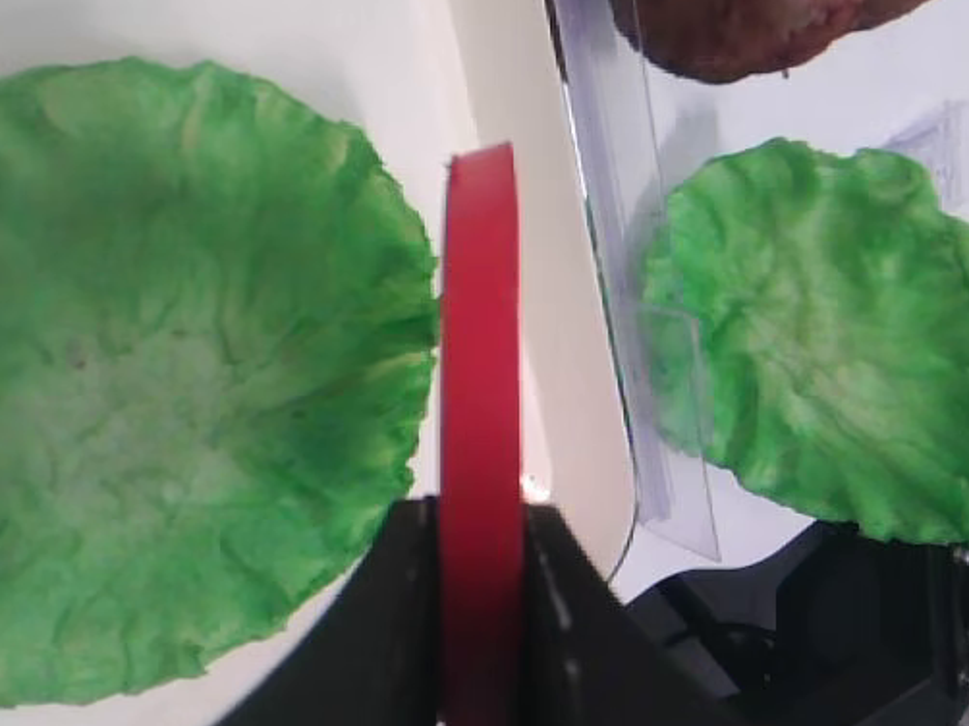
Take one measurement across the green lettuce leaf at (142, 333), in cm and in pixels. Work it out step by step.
Actual size: about 11.9 cm
Edge pixels: (142, 62), (142, 690)
Size in pixels = 690 - 62 = 628 px
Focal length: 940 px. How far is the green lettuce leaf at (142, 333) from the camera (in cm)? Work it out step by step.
Depth = focal length * actual size / size in pixels = 940 * 11.9 / 628 = 17.8 cm
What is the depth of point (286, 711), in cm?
7.2
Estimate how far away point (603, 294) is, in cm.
23.2
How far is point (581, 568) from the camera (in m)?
0.097
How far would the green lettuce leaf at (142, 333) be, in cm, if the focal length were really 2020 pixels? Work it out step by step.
Depth = focal length * actual size / size in pixels = 2020 * 11.9 / 628 = 38.3 cm
